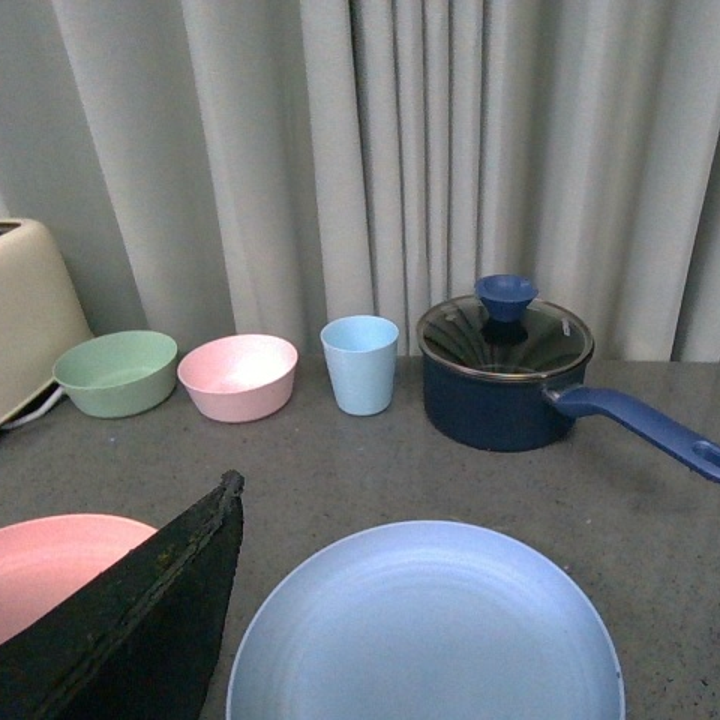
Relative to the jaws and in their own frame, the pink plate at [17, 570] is 30 cm to the left, 26 cm down and 21 cm forward.
